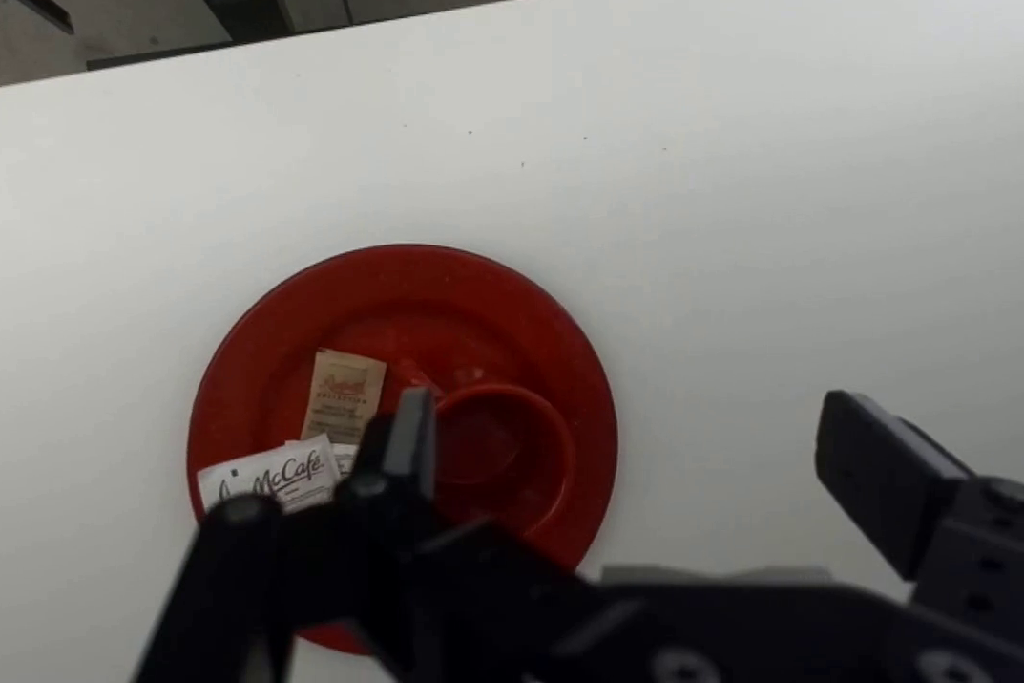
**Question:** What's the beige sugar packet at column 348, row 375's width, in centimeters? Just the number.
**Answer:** 4.1

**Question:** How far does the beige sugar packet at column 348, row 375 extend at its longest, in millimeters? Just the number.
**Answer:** 58

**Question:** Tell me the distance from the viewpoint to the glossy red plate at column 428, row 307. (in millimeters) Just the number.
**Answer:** 422

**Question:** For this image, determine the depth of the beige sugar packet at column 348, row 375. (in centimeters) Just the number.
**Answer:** 42.7

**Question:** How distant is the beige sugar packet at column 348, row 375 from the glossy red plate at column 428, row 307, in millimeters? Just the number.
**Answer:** 65

